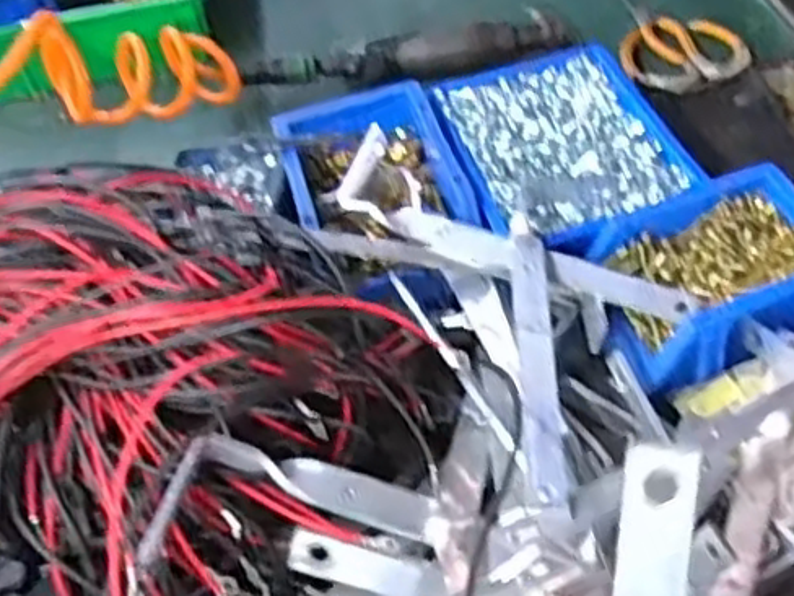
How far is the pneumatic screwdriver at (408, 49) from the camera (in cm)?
88.5
